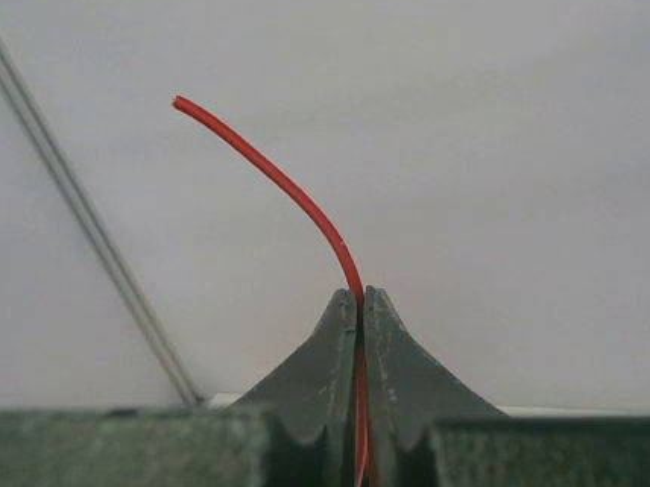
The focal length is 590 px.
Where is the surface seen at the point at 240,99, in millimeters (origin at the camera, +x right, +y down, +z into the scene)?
(-116, -200, 817)

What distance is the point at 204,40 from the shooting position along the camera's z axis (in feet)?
2.574

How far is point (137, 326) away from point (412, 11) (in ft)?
2.631

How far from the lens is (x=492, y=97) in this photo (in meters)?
0.687

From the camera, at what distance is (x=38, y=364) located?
38.49 inches

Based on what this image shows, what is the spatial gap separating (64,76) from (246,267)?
407mm

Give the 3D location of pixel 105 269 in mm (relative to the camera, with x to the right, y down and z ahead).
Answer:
(-396, 45, 1093)

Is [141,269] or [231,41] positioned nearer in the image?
[231,41]

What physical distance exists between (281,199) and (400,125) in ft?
0.763

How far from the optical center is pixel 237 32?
761 millimetres

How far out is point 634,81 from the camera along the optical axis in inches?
24.31

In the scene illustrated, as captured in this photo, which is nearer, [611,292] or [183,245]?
[611,292]

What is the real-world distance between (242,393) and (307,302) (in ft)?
1.096

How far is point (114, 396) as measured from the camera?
1118mm

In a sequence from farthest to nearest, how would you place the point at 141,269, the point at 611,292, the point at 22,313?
the point at 141,269, the point at 22,313, the point at 611,292

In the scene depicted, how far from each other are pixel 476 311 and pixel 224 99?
48.1 cm

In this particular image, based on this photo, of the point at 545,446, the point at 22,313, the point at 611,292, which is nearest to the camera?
the point at 545,446

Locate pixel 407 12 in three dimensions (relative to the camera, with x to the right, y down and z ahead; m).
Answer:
(0.095, -0.266, 0.667)

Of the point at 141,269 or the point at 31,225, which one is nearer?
the point at 31,225

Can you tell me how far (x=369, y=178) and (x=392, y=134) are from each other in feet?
0.255

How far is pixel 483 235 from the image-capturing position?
2.632 feet

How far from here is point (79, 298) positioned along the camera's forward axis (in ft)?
3.427

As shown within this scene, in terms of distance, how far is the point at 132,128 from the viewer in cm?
91.9
